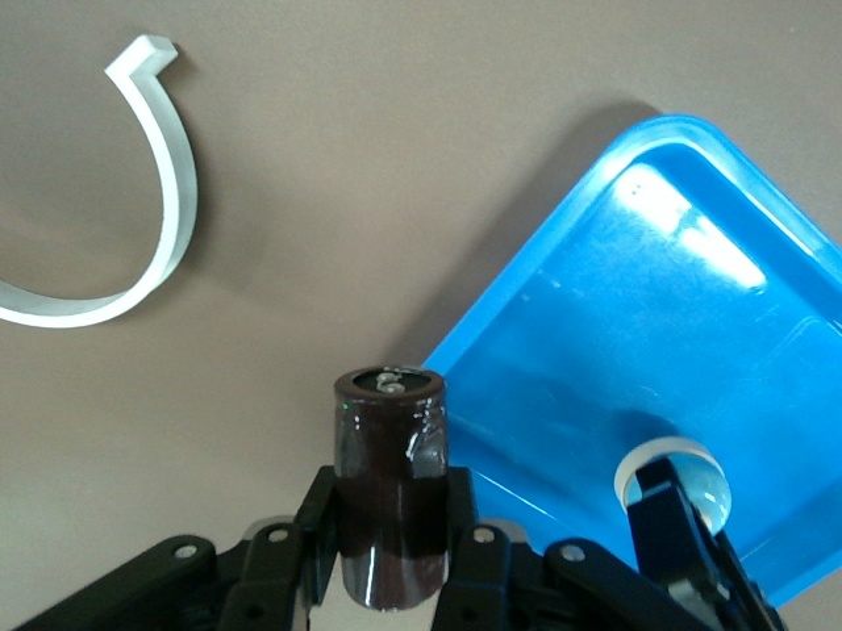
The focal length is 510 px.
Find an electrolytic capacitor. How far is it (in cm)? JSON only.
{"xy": [388, 488], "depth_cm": 12.5}
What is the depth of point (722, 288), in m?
0.295
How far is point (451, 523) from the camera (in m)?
0.127
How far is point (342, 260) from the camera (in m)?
0.289
